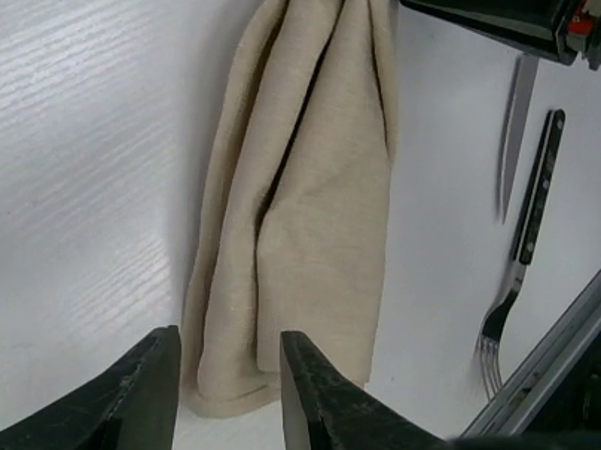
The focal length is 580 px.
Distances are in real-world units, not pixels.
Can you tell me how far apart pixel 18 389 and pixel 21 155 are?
9.1cm

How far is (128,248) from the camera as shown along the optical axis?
243 millimetres

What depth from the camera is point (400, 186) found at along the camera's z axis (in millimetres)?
346

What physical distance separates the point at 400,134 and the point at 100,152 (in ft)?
0.584

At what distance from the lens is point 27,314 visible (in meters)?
0.217

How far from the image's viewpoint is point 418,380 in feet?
1.185

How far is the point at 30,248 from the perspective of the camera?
0.218 metres

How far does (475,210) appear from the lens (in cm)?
38.9

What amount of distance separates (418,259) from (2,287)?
23.5cm

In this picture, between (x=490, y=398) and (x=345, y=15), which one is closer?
(x=345, y=15)

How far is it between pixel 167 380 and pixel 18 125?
13.7cm

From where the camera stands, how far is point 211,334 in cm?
24.8

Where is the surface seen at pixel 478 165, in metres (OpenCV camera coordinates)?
(0.114, -0.037, 0.390)

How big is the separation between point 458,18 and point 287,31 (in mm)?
82

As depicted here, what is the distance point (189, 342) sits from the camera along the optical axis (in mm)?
258

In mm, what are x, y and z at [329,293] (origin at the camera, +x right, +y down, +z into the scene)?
(13, 32, 270)

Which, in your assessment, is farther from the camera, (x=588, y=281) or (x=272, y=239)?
(x=588, y=281)

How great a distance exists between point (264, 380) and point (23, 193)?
0.438 ft

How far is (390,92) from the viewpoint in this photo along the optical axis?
11.03 inches

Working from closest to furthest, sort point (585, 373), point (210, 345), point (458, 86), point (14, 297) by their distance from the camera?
point (14, 297)
point (210, 345)
point (458, 86)
point (585, 373)

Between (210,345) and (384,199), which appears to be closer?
(210,345)

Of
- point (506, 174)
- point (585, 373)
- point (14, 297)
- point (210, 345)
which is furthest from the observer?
point (585, 373)

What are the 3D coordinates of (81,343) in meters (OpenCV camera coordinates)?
(-0.091, 0.049, 0.230)
